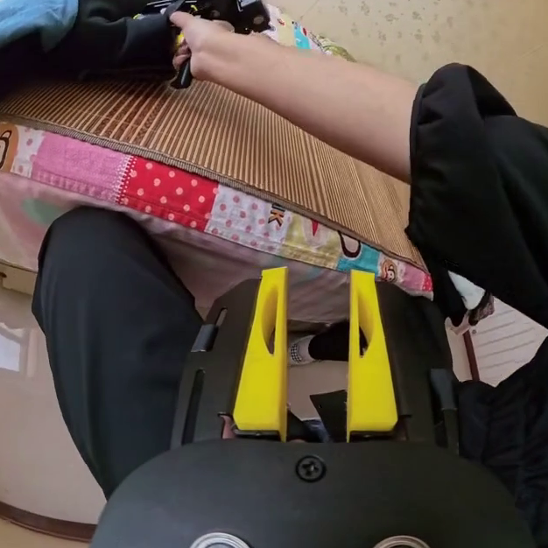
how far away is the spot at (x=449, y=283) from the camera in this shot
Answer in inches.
Roughly 21.7in.
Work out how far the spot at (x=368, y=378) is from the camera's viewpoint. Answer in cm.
Maybe 6.8cm.
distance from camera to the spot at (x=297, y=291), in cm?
Maybe 42.4cm.
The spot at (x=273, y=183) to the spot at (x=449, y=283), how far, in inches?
About 21.4in, straight-line.
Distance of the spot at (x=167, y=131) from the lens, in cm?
Around 25.9cm.
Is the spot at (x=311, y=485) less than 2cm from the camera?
Nope
